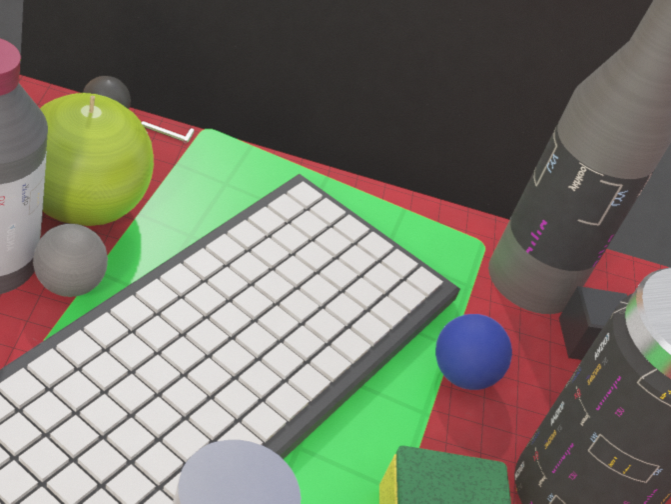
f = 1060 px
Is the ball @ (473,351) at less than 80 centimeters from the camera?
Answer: Yes.
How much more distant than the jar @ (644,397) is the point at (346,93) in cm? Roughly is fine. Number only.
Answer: 60
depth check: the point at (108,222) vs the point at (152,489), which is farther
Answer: point at (108,222)
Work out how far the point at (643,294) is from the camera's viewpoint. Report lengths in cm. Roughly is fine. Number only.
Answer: 47
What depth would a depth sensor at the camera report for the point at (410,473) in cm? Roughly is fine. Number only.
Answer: 51
